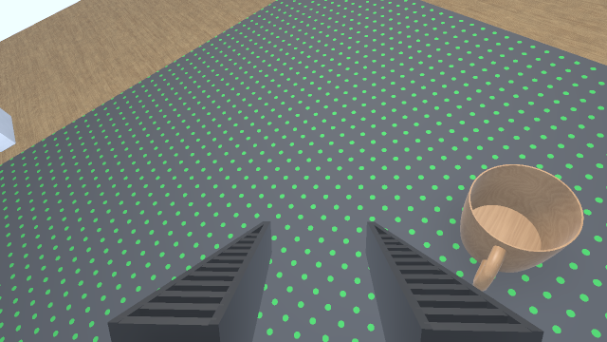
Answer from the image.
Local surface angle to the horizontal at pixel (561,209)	88°
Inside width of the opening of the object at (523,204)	7.6 cm
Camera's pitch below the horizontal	53°
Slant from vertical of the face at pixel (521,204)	8°
